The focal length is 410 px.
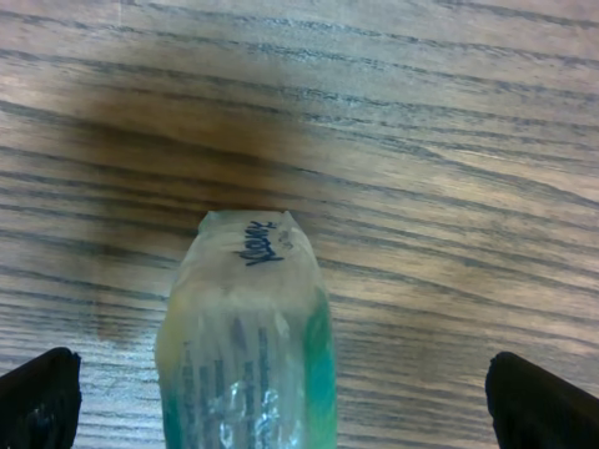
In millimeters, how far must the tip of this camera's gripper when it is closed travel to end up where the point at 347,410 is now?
42

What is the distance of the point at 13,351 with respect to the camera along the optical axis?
0.11 meters

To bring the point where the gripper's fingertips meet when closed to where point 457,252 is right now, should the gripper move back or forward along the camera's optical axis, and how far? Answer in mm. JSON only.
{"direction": "forward", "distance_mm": 22}

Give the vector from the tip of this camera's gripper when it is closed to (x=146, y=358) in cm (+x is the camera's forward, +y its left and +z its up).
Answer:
(1.7, 4.1, -0.3)

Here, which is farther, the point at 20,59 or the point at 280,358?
the point at 20,59

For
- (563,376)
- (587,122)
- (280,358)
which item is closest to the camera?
(280,358)

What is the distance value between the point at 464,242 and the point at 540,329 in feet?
0.14

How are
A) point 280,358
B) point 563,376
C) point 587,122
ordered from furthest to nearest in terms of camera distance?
point 563,376 > point 587,122 > point 280,358

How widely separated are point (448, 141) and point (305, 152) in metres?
0.04

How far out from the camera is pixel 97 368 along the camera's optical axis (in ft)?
0.36

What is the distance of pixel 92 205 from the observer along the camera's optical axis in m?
0.10

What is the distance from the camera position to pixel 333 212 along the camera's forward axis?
109mm

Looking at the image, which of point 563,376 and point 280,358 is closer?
point 280,358

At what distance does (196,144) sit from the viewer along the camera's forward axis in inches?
3.94

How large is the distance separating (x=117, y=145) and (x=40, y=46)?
27mm

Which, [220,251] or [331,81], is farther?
[331,81]

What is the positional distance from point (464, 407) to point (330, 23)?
12.2cm

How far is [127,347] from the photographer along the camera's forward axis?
0.11 meters

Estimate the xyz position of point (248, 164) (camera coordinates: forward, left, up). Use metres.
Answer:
(0.103, 0.013, 0.015)

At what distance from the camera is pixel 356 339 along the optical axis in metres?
0.12

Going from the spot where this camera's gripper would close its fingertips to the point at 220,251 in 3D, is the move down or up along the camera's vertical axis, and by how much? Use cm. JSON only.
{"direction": "up", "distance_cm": 2.9}

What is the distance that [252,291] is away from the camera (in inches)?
2.45

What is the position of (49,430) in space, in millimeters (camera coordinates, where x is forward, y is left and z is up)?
(83, 52, -43)

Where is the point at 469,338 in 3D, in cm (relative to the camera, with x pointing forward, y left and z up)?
(12.4, -5.2, -3.5)

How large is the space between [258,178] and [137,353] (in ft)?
0.20

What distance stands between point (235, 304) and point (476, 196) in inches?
3.22

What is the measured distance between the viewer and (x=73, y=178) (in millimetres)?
98
